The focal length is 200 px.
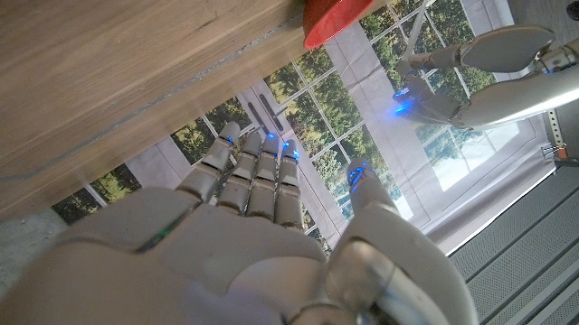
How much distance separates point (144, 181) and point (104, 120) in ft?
1.125

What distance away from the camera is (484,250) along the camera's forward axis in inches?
53.87

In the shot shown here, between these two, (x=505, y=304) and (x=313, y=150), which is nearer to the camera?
(x=313, y=150)

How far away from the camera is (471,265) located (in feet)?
4.366

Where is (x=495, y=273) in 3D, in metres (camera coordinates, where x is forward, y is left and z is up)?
(1.247, -1.244, -0.589)

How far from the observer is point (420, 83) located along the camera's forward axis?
0.267 m

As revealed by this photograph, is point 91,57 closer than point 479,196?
Yes

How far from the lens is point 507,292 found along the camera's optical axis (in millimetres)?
1152

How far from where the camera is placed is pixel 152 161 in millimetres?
613

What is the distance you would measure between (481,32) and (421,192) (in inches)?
23.43

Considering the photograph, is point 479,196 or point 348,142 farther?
point 479,196

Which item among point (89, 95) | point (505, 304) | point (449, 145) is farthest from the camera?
point (505, 304)

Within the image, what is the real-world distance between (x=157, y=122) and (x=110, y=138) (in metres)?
0.094

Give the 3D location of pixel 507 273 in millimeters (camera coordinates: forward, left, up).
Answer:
(1217, -1289, -579)

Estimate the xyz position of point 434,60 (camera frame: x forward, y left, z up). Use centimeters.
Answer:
(25.2, -17.6, 12.5)

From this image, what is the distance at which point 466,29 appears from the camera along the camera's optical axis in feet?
2.449

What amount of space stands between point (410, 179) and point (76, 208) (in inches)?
42.78

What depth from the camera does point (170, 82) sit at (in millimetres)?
339

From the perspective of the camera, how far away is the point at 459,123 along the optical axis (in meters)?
0.240

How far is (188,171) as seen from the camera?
2.080 feet

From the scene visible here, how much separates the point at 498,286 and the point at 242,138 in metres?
1.644

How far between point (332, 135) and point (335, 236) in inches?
13.37

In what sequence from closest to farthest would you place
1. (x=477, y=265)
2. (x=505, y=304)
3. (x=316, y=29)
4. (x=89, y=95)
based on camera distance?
(x=89, y=95) → (x=316, y=29) → (x=505, y=304) → (x=477, y=265)
